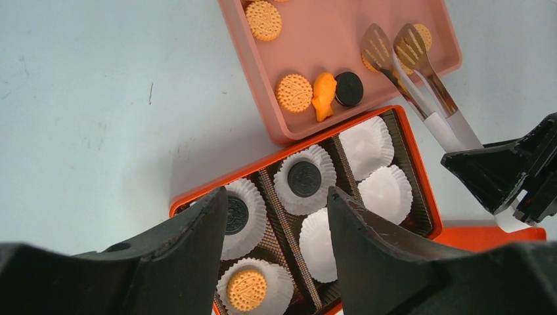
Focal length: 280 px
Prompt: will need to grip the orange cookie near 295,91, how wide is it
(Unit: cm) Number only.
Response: 4.6

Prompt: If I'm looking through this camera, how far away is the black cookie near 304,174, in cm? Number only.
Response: 37.0

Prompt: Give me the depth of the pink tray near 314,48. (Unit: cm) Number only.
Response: 37.9

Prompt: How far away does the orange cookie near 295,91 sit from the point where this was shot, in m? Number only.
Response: 0.352

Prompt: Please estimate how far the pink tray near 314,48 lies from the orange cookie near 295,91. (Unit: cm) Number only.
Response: 7.5

